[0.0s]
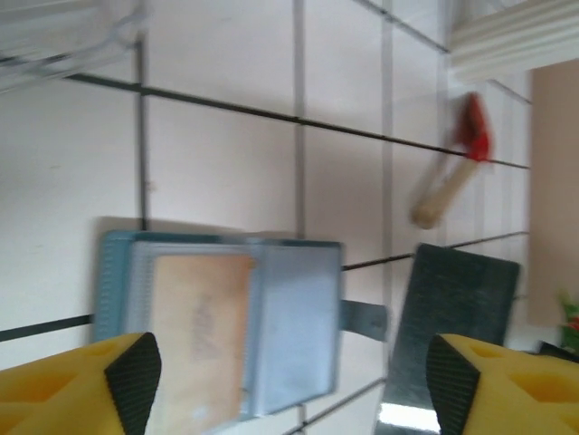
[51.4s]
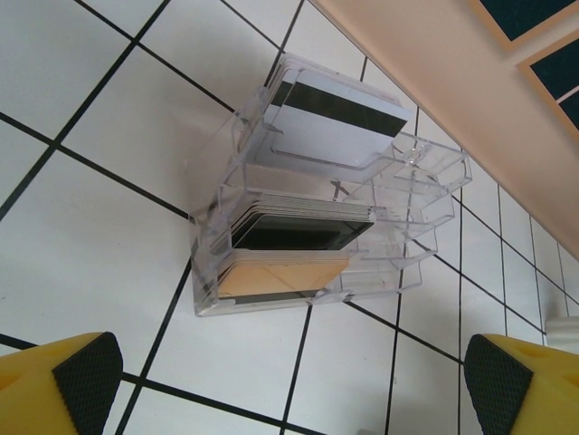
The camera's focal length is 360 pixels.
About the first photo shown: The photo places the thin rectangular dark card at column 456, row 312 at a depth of 14.7 cm.
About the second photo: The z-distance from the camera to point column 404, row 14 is 41.7 cm.
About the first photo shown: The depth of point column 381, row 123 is 28.7 cm.
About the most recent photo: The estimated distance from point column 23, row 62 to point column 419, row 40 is 41.2 cm.
